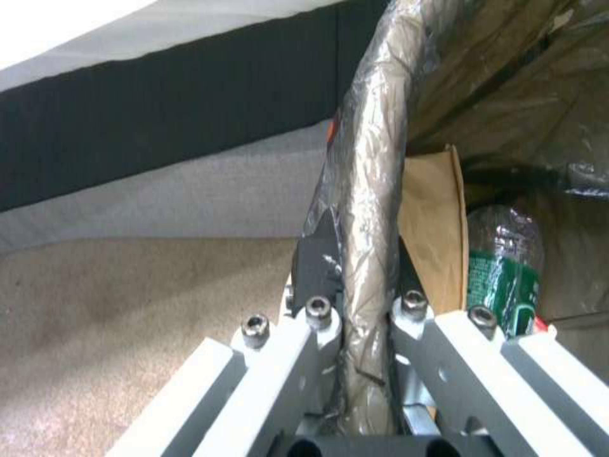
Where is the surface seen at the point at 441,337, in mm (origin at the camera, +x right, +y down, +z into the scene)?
(36, 21, 80)

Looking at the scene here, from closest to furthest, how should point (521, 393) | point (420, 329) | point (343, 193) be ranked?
point (521, 393)
point (420, 329)
point (343, 193)

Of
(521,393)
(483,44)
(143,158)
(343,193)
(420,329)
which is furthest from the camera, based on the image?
(143,158)

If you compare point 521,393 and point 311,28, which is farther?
point 311,28

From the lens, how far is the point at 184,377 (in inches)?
2.90

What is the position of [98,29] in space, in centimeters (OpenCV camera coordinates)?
(-13.6, -10.0, 20.2)

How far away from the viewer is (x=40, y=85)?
0.251m

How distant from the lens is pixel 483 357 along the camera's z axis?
0.072 m

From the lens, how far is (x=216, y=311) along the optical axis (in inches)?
17.50

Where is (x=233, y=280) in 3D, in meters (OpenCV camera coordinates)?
(-0.106, 0.056, 0.462)

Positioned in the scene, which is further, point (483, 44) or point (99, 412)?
point (99, 412)

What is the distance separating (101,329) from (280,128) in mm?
329

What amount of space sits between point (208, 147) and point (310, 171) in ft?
0.426

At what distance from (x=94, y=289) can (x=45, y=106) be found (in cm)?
25.0

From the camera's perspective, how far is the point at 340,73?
1.169 feet

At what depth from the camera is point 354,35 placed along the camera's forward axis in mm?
332

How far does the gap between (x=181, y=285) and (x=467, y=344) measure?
44.3 centimetres

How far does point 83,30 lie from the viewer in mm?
198

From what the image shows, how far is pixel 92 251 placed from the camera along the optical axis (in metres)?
0.475

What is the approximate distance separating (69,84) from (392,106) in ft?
0.928

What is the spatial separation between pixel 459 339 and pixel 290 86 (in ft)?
1.018

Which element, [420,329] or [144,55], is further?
[144,55]

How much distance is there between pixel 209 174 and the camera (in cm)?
40.0
